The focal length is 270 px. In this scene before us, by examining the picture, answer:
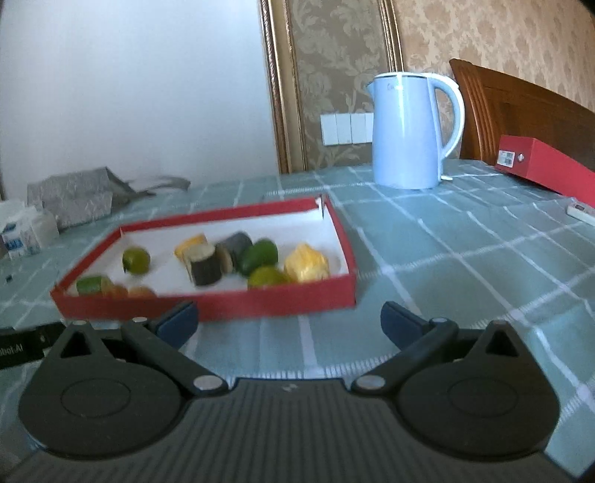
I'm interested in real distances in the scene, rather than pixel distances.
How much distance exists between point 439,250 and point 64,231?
766mm

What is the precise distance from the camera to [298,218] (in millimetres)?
379

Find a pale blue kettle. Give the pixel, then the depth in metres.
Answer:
(409, 130), 0.470 metres

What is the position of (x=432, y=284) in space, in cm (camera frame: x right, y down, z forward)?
(13.4, 4.5, 23.2)

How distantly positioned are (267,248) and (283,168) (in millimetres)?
536

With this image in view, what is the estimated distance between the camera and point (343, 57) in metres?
0.669

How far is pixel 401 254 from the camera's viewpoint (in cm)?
28.8

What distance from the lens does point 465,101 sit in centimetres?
72.1

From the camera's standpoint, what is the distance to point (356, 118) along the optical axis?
0.740 metres

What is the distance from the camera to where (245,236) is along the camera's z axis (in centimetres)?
29.9

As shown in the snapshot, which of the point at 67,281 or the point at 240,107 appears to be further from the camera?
the point at 240,107

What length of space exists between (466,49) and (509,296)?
1031 millimetres

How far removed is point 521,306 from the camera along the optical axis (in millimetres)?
176

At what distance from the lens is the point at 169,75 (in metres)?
0.712

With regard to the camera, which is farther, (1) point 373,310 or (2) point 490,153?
(2) point 490,153

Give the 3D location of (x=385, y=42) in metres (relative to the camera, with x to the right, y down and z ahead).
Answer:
(0.292, -0.588, 0.653)

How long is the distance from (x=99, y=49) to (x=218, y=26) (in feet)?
1.430

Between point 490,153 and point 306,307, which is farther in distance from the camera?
point 490,153
